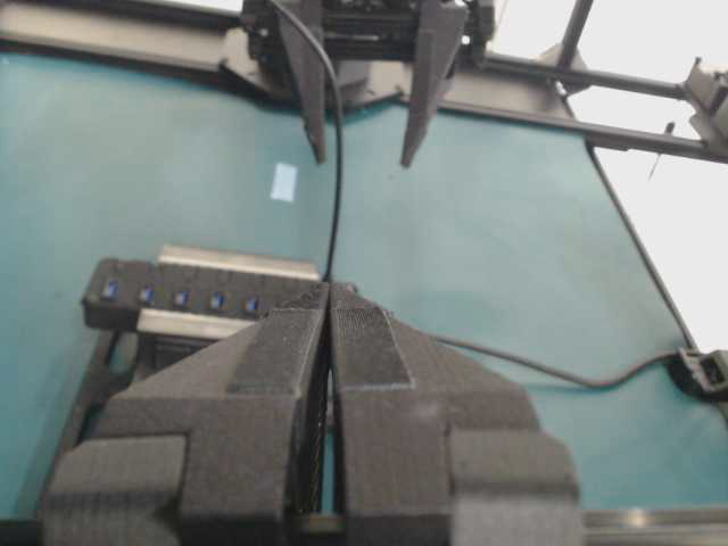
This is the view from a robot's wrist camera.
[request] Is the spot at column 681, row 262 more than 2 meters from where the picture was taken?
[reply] No
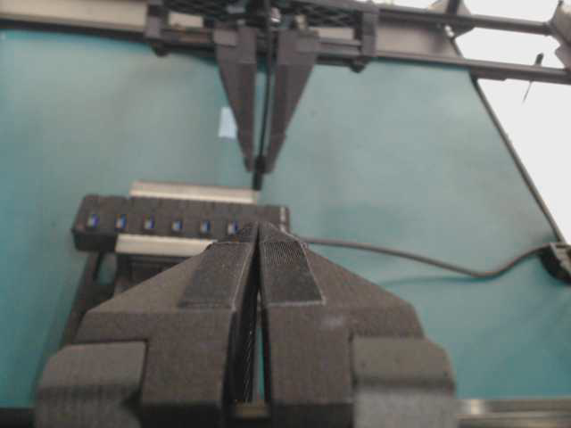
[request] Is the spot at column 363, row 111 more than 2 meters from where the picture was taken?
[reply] No
